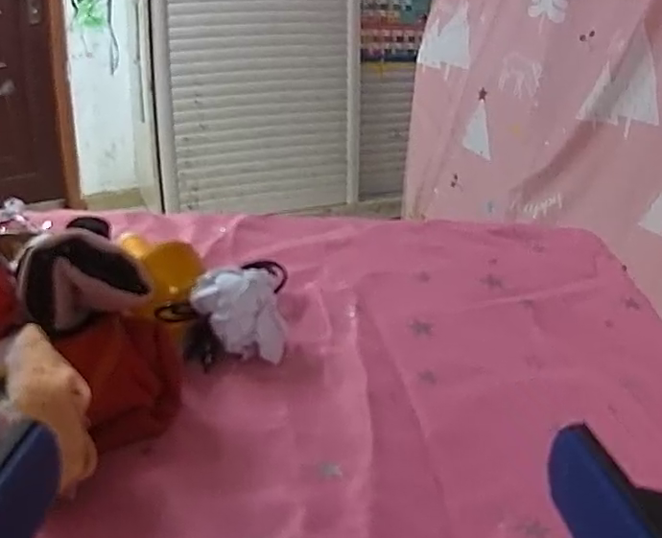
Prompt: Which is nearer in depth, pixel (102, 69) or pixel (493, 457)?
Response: pixel (493, 457)

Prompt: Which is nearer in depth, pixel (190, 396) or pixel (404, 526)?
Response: pixel (404, 526)

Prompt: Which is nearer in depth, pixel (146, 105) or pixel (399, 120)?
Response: pixel (146, 105)

